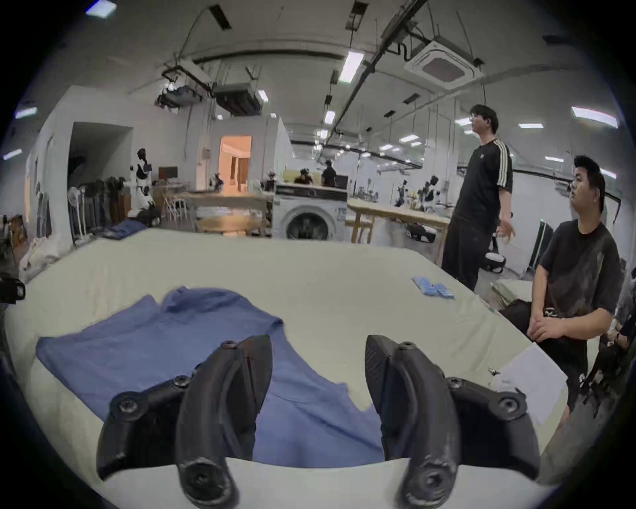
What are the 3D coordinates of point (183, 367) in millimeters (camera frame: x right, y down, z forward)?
(-230, 193, 230)

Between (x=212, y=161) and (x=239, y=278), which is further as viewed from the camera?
(x=212, y=161)

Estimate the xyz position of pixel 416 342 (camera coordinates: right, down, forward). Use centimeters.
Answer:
(22.8, 20.2, 36.7)

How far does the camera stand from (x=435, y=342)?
0.363 metres

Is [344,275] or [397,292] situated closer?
[397,292]

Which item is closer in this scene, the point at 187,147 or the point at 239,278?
the point at 239,278

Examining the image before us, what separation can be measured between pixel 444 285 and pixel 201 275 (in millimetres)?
907

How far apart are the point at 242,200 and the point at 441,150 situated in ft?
22.060

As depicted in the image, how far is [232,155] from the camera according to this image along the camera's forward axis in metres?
5.839

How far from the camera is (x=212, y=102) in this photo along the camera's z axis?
4.218 m

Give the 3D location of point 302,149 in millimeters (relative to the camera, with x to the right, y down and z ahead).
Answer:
(-657, -4505, 7273)

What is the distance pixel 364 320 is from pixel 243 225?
61.98 inches

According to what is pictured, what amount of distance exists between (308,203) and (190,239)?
891 mm

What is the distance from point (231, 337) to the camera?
0.320 m

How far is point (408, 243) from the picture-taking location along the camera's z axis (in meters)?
3.851

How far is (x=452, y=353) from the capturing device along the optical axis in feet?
1.061

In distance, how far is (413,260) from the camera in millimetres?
907

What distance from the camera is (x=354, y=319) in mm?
437

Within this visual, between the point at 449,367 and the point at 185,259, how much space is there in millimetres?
870

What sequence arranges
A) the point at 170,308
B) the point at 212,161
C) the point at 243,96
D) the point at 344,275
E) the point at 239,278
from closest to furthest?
the point at 170,308 < the point at 239,278 < the point at 344,275 < the point at 243,96 < the point at 212,161

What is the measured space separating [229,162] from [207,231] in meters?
5.815

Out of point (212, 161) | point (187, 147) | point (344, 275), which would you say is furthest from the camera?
point (212, 161)

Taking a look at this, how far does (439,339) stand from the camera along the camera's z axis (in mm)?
372
